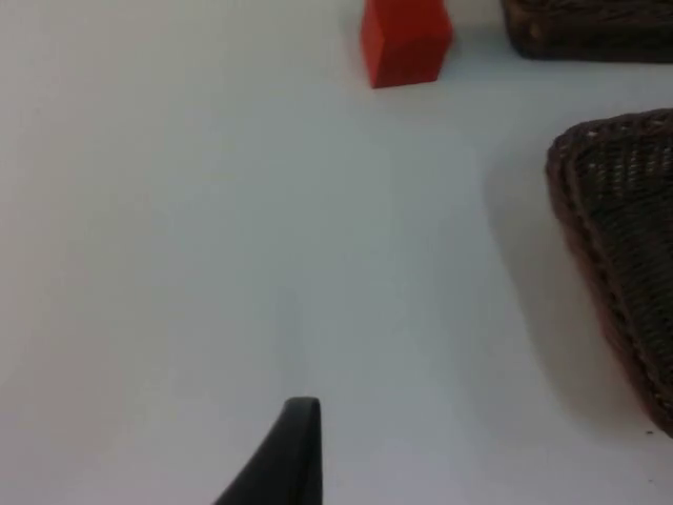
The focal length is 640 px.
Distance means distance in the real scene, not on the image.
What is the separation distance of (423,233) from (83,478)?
0.246 metres

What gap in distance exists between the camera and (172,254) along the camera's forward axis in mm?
403

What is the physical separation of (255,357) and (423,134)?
0.196 m

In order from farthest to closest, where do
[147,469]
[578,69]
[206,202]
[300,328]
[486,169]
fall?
1. [578,69]
2. [486,169]
3. [206,202]
4. [300,328]
5. [147,469]

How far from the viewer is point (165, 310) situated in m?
0.389

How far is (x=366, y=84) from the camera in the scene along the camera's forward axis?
46.6cm

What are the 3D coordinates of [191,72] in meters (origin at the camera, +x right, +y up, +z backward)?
(-0.105, 0.136, -0.459)

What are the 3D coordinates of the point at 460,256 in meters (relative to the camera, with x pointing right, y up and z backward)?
(0.078, 0.005, -0.418)

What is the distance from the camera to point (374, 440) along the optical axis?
0.369 meters

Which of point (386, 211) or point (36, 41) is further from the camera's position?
point (36, 41)

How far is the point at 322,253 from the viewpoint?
1.351 feet

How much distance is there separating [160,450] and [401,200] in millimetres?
215

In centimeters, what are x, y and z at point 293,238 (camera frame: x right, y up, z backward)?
(-3.0, 1.7, -41.4)

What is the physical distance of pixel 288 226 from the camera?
1.368 feet

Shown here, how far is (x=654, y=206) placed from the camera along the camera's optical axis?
0.429m

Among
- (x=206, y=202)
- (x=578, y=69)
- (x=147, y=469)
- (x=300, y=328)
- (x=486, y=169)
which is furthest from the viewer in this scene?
(x=578, y=69)

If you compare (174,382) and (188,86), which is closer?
(174,382)

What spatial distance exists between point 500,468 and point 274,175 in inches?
9.05

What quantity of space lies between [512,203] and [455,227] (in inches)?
1.76

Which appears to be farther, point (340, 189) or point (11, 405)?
point (340, 189)

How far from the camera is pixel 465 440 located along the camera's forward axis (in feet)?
1.224

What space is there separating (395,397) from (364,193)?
13.7 centimetres

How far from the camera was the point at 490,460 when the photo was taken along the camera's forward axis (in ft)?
1.214
